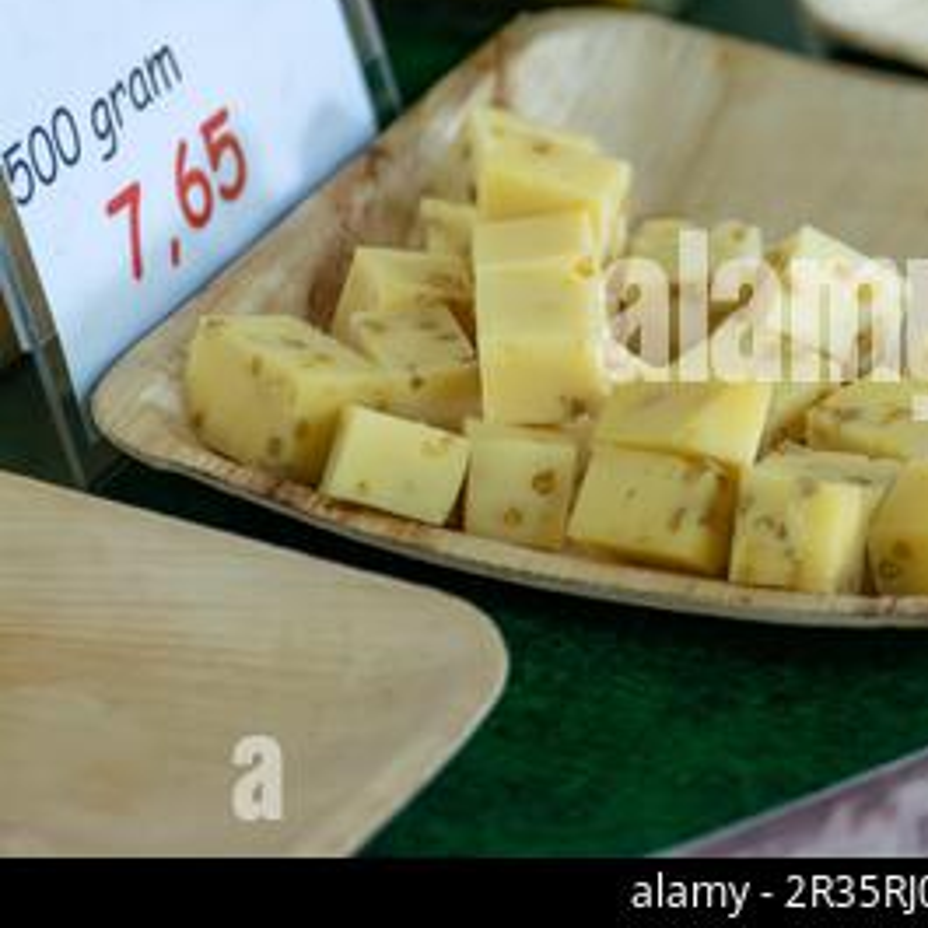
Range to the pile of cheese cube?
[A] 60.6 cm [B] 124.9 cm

[A]

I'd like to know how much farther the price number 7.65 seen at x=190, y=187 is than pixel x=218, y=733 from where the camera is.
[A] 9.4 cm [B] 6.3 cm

[A]

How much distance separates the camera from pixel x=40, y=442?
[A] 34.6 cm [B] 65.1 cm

[B]

